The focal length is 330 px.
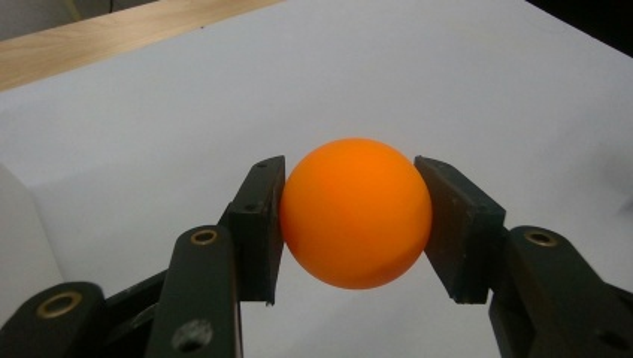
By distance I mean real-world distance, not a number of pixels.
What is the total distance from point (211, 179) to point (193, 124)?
0.057 metres

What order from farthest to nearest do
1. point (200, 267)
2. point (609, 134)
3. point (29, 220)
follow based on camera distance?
point (609, 134) > point (29, 220) > point (200, 267)

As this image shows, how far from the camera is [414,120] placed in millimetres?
293

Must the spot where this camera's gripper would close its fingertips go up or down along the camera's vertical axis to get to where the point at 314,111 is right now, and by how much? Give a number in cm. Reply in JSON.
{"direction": "up", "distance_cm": 6.2}

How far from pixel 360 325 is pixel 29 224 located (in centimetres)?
20.2

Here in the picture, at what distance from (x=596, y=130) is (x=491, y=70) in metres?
0.113

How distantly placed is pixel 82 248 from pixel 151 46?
20.3 centimetres

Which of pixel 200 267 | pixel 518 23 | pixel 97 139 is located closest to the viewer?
pixel 200 267

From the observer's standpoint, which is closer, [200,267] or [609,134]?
[200,267]

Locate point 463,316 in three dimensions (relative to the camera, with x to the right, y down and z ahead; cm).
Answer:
(9.2, 8.6, 20.2)

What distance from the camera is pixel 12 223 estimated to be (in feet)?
0.546

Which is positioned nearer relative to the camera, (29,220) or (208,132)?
(29,220)

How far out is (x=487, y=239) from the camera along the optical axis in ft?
0.244

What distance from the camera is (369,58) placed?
334mm

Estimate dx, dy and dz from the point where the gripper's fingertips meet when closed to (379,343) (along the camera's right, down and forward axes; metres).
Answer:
(0.027, 0.094, 0.077)

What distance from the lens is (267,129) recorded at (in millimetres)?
269

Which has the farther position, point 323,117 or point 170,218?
point 323,117

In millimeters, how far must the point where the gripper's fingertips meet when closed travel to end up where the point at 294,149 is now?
153

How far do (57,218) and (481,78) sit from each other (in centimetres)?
38.6

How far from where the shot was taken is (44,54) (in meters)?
0.316

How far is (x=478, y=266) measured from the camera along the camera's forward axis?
0.077 meters

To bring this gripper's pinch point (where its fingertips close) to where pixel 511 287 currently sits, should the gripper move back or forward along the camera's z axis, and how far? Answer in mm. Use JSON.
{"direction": "back", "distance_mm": 42}

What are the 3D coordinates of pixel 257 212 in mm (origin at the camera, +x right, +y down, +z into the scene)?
(-14, 8, 75)

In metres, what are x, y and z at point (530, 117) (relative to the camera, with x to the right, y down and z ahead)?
(0.207, -0.060, 0.311)

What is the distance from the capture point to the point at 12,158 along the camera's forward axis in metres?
0.229

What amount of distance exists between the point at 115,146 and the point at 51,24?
5.396 ft

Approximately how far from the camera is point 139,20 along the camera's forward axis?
36.2 centimetres
